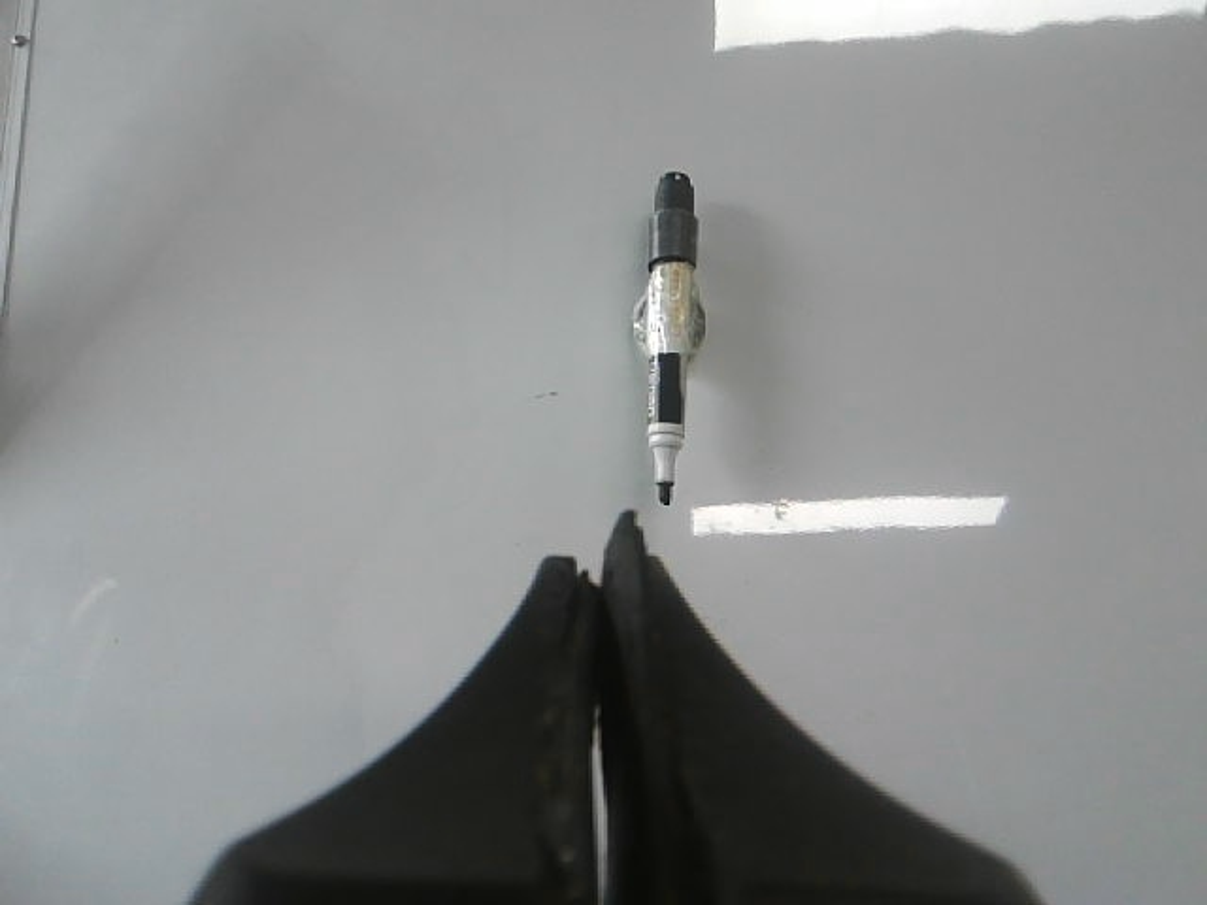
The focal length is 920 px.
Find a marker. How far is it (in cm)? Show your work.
Position in the image: (668, 315)
Opposite edges: (669, 174), (669, 504)
Apparent size = 504 - 174 = 330 px
Physical size ≈ 13.5 cm
Distance from the camera = focal length · physical size / apparent size = 920 · 13.5 / 330 = 37.6 cm
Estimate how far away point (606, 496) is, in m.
0.373
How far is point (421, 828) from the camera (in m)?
0.059
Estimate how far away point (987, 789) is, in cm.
34.4
